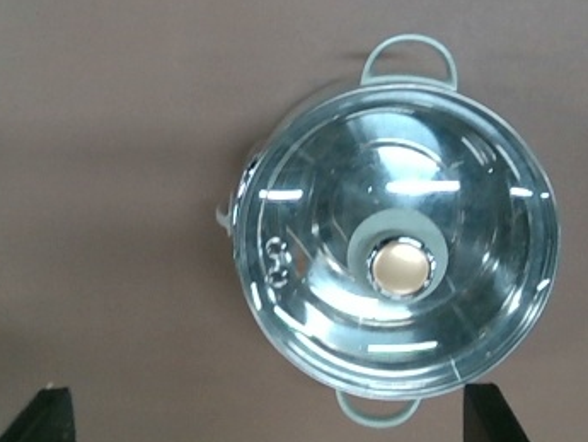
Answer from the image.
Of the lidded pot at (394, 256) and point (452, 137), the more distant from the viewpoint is point (452, 137).
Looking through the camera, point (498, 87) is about 0.59 meters away.
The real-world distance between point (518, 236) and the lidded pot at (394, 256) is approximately 0.13 meters.
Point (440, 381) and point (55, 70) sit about 0.44 meters from each other.
